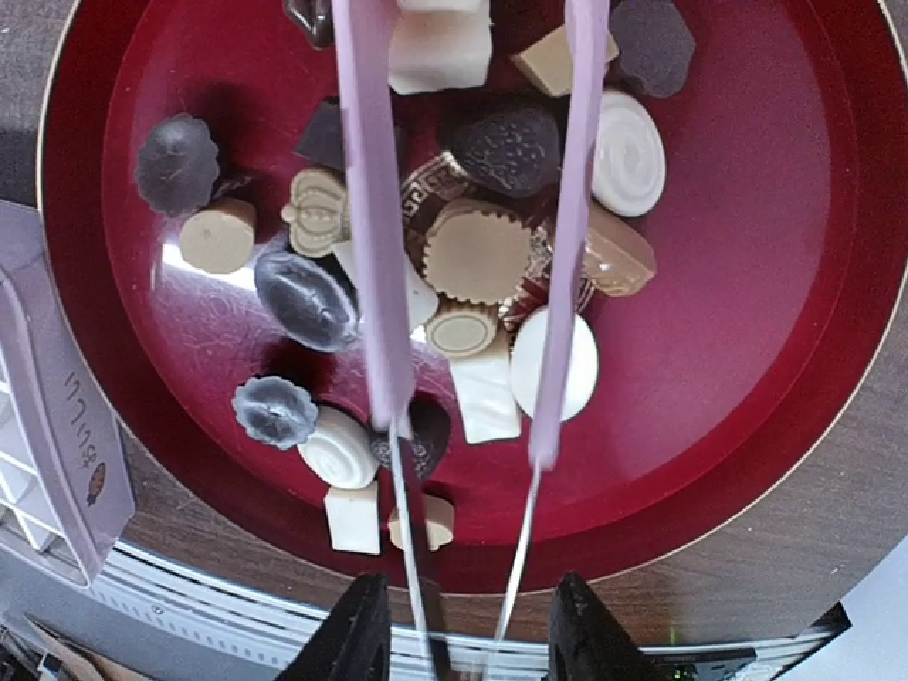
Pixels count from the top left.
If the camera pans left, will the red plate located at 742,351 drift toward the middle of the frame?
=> no
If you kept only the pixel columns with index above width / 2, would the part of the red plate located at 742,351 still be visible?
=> yes
